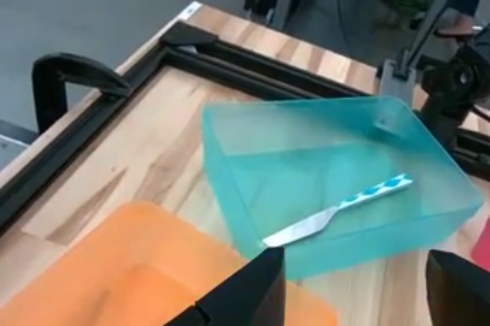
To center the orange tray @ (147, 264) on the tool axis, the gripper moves 15.2 centimetres to the left and 13.7 centimetres down.
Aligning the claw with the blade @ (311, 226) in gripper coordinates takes 1.4 centimetres to the left and 14.0 centimetres down.
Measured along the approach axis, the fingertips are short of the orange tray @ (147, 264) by 24.4 centimetres.
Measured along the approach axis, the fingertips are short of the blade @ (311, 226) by 33.0 centimetres.
